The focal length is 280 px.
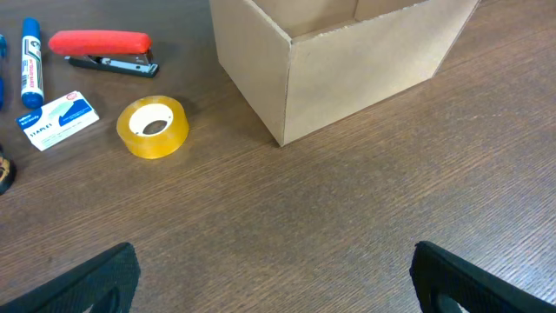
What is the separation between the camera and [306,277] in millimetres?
189

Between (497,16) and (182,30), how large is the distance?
41.8 centimetres

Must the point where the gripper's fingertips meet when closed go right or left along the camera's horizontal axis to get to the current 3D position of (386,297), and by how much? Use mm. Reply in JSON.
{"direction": "right", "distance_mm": 72}

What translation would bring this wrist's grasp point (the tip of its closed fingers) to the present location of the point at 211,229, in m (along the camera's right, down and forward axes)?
(-0.048, 0.019, 0.110)

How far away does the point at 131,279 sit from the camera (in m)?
0.091

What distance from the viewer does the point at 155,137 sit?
0.737 ft

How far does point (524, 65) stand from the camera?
12.76 inches

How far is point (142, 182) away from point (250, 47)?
5.29 inches

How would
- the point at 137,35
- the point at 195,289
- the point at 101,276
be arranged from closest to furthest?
the point at 101,276
the point at 195,289
the point at 137,35

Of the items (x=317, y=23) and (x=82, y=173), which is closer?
(x=82, y=173)

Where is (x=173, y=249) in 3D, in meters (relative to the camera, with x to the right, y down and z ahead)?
(-0.073, 0.065, 0.196)

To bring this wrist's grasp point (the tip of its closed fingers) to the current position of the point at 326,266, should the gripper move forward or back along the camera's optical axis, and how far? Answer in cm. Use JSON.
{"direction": "forward", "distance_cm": 9.9}

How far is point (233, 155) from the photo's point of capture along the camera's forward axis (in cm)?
24.1

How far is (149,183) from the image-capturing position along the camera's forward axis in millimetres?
223

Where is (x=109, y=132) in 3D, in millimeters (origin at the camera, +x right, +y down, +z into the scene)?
(-149, -22, 248)

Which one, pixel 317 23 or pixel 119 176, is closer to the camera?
pixel 119 176

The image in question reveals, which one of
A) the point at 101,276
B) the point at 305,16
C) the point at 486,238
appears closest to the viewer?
the point at 101,276

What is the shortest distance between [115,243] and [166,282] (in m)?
0.048

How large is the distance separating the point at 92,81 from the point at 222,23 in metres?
0.151

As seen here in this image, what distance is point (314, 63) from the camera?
0.617 ft

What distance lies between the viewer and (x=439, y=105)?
28.3 cm

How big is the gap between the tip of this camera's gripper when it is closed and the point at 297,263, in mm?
107

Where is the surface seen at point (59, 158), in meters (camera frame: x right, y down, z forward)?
(-0.182, 0.001, 0.232)

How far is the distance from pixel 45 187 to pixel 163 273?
0.399 ft

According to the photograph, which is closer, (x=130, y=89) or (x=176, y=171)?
(x=176, y=171)

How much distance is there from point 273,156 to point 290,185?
0.032 m

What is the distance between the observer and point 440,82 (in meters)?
0.303
